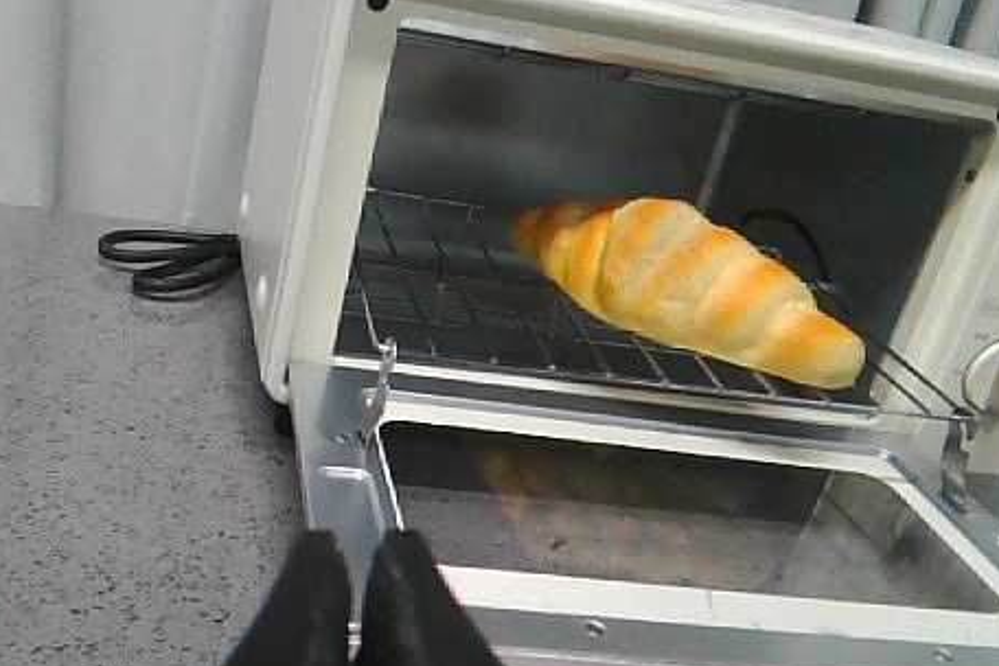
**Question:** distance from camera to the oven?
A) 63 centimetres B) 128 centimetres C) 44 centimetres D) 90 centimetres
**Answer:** C

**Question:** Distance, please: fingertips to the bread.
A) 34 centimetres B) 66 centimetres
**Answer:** A

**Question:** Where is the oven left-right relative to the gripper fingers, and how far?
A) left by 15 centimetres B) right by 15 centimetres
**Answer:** B

